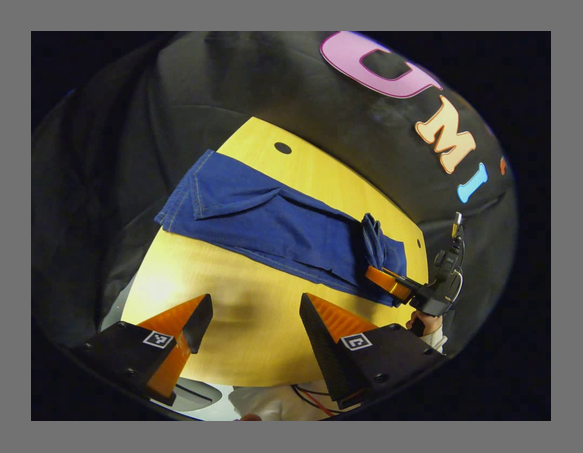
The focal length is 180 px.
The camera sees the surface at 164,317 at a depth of 0.07 m.
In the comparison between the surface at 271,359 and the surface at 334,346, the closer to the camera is the surface at 334,346.
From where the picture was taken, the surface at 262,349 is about 0.12 m away.
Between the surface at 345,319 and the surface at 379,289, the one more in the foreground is the surface at 345,319.
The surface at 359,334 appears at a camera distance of 0.07 m.
